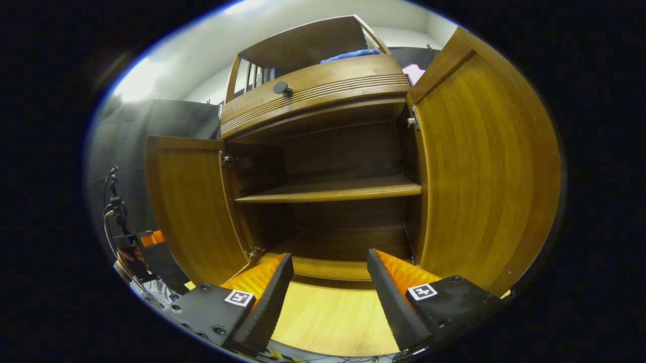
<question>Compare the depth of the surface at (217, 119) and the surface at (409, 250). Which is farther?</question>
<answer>surface at (217, 119)</answer>
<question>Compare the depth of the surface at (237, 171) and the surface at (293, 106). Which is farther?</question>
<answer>surface at (237, 171)</answer>
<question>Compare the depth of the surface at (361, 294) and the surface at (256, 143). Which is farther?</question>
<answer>surface at (256, 143)</answer>
